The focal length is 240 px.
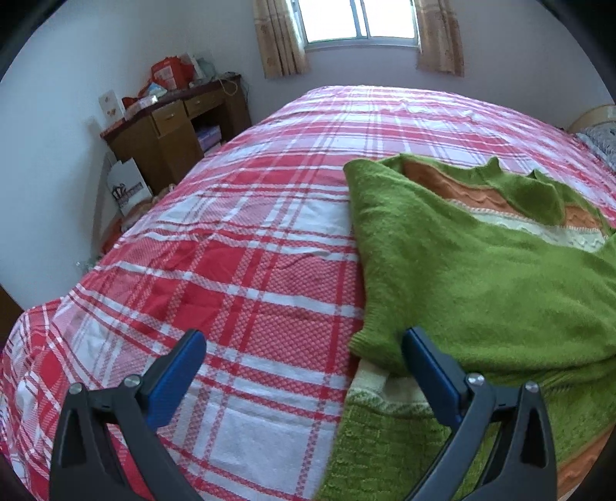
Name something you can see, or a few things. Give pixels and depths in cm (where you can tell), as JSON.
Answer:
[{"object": "brown desk", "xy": [173, 130], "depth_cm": 111.2}, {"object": "white paper bag", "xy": [127, 189], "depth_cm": 122.4}, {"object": "curtained window", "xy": [357, 23]}, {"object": "patterned pillow", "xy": [600, 142]}]

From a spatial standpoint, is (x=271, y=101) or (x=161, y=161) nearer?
(x=161, y=161)

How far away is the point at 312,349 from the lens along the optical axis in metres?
0.115

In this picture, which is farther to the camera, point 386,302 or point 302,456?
point 386,302

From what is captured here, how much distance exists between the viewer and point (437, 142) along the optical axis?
28.2 cm

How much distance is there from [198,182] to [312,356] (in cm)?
28.3

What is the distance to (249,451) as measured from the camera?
0.082 m

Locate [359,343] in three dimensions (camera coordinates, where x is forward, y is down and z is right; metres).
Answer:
(0.102, 0.037, 0.027)

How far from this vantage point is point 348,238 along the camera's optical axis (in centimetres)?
16.6

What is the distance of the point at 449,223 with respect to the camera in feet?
0.487

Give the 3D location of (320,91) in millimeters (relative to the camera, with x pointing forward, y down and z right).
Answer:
(822, -739, 85)

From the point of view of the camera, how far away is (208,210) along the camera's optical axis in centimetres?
21.9

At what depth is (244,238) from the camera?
0.180 m

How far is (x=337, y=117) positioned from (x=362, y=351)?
0.467 meters

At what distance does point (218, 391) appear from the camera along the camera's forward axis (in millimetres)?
104

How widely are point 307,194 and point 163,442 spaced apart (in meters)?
0.222

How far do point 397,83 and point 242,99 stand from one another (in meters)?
1.322
